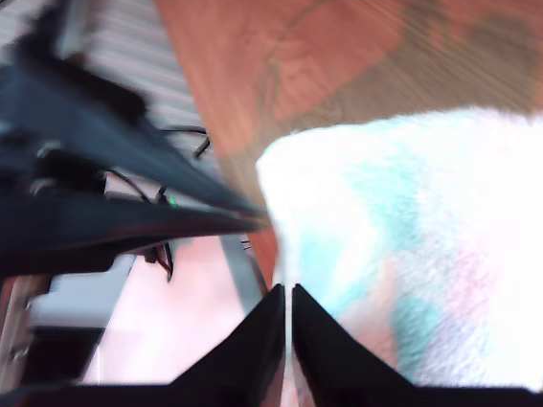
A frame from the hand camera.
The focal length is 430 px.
With the point at (404, 237) as zero, what's the depth of the point at (300, 7)? No need to be exact.
Approximately 0.12 m
depth of the point at (349, 2)
No need to be exact.
Approximately 0.24 m
distance from camera to the point at (519, 90)? No need to be exact.
Approximately 0.15 m
Tell me the distance between the camera and the point at (137, 259). No need to be exact.
Approximately 0.55 m
So how far away from us is the point at (38, 262) in this picture? No need to be exact.
Approximately 0.15 m
If you stretched a string from the point at (527, 83) straight to the point at (349, 2), how long would it be? No need to be exact.
Approximately 0.13 m
Looking at this photo, what's the depth of the point at (527, 83)? No need to be exact.
Approximately 0.14 m
